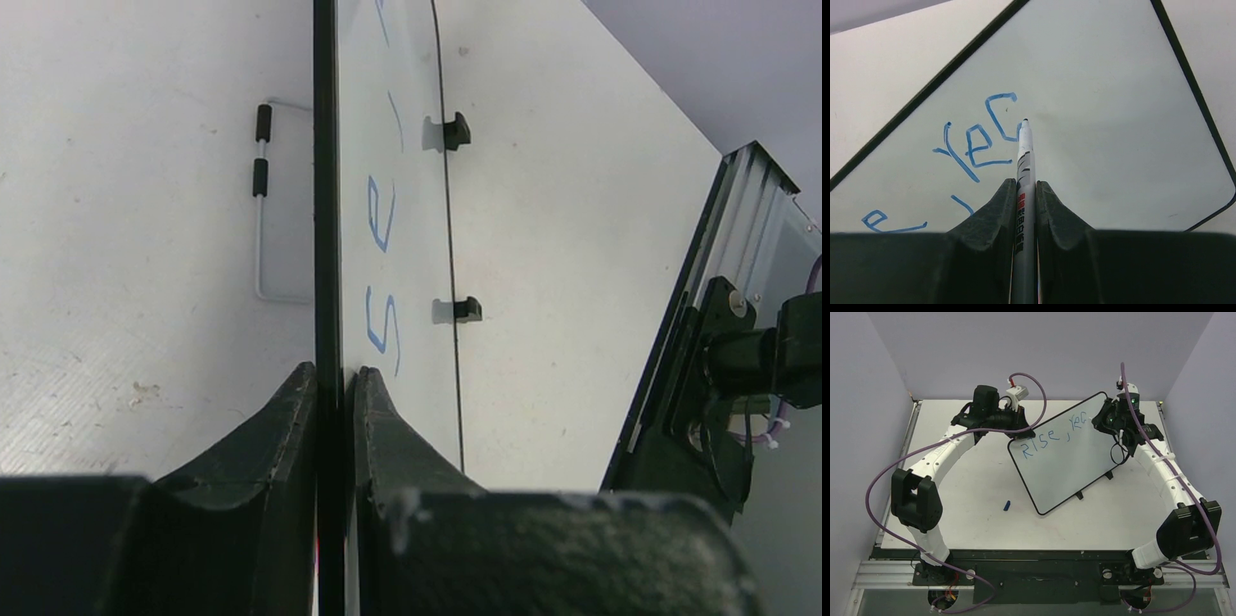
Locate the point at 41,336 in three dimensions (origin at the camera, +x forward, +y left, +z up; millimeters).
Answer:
(301, 214, -17)

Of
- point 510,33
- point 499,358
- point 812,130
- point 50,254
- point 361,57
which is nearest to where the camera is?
point 361,57

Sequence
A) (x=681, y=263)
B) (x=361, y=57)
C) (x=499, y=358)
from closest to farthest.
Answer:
(x=361, y=57)
(x=499, y=358)
(x=681, y=263)

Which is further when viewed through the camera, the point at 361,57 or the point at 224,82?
the point at 224,82

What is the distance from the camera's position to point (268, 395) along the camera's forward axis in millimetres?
362

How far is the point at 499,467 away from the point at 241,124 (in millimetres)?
325

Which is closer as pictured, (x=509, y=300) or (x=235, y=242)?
(x=235, y=242)

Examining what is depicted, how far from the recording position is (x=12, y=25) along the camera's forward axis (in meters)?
0.33

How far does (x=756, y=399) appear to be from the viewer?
596 mm

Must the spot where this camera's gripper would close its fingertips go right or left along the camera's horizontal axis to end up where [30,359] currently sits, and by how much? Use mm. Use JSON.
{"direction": "left", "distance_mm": 198}

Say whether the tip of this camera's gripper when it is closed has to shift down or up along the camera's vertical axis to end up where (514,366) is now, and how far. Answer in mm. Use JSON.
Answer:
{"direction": "down", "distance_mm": 30}

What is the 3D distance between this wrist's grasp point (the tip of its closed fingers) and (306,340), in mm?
241

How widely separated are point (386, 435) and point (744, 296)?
657 millimetres

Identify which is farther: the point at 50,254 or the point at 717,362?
the point at 717,362

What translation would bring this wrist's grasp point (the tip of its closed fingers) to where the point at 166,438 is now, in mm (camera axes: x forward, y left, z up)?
(177, 130, -62)

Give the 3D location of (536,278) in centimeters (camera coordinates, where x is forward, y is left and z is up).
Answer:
(50.1, -10.8, 2.6)

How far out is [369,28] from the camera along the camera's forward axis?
0.18m

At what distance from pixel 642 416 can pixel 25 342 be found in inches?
19.74

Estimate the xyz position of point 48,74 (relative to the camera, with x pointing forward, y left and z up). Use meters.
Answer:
(0.331, 0.230, 0.149)

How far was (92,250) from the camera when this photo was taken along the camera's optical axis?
0.33m

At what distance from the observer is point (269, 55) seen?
0.41m

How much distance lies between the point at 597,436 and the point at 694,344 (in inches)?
6.27

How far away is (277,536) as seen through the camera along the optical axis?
62 mm

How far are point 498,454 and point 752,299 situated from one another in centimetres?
39.7

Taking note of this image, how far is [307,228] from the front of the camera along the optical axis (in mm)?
400

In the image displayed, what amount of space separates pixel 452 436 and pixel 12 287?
0.30 m

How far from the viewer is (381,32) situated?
0.20 m
